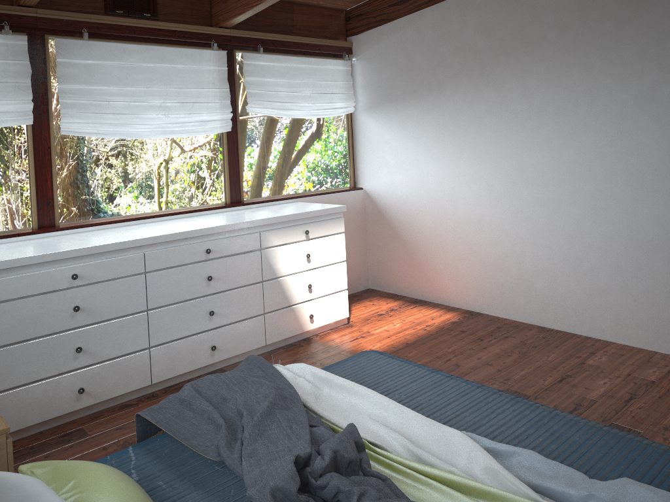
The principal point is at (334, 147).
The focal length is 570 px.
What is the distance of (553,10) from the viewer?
3.80 metres

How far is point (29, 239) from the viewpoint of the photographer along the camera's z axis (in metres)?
3.32

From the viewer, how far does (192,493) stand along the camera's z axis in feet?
5.78

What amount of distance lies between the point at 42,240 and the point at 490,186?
2987 mm

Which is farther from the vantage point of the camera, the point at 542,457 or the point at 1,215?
the point at 1,215

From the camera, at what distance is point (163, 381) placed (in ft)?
10.7

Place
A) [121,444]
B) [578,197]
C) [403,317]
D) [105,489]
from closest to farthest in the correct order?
[105,489]
[121,444]
[578,197]
[403,317]

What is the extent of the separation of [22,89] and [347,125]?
8.79 ft

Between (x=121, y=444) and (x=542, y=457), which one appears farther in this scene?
(x=121, y=444)

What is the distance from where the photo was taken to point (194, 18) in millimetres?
4284

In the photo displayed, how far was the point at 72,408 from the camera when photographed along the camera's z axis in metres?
2.90

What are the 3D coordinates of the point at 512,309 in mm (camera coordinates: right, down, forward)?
(1286, 1174, 4132)

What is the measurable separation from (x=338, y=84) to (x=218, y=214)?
1685 millimetres

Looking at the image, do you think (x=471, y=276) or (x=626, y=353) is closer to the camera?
(x=626, y=353)

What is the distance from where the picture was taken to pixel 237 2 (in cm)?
410

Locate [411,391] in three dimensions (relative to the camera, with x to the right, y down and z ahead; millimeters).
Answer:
(323, 1024, 2396)

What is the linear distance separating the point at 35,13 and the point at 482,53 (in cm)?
300

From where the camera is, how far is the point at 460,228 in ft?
14.6

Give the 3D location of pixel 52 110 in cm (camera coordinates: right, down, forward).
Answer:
(-175, -23, 353)

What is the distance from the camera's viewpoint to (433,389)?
94.6 inches

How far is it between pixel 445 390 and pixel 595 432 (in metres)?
0.59

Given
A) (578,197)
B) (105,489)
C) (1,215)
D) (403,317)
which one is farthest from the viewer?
(403,317)

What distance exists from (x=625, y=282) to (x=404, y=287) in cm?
185
